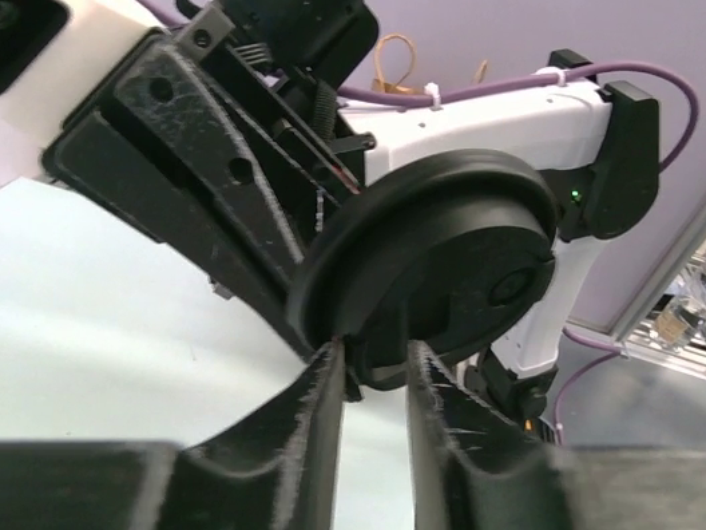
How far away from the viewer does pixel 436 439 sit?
0.080 metres

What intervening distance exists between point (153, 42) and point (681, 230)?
2.801ft

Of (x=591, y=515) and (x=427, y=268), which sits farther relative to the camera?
(x=427, y=268)

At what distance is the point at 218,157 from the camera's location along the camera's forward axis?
174mm

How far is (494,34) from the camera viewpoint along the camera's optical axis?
2.262ft

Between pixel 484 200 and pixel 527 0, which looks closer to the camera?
pixel 484 200

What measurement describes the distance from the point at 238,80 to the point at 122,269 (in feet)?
2.049

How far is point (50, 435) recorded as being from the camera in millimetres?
530

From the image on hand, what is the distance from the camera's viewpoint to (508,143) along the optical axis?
347mm

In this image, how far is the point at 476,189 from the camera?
0.140 metres

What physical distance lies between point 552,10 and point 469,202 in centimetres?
64.8

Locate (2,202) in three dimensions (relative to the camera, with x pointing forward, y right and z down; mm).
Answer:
(811, -527, -93)

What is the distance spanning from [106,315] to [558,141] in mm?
577

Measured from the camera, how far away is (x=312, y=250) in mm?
144

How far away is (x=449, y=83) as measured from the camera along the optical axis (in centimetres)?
73.0

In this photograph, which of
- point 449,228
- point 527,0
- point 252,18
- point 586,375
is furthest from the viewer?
point 586,375

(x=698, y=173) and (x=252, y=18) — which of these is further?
(x=698, y=173)

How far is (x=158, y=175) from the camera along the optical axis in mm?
176

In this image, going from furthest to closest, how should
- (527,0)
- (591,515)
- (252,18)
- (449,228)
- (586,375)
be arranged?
(586,375) → (527,0) → (252,18) → (449,228) → (591,515)

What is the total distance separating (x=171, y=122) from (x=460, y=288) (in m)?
0.105

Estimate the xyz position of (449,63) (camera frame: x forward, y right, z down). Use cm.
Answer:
(71.7, 13.3, -27.3)

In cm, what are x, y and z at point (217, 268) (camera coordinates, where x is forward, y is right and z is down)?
(18.2, -4.6, 0.1)
